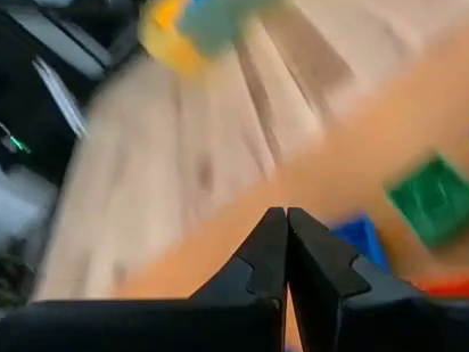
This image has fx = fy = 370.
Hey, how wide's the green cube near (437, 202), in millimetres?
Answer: To grasp the green cube near (437, 202), the gripper must open about 32 millimeters.
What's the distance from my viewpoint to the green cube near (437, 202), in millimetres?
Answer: The distance from the camera to the green cube near (437, 202) is 171 millimeters.
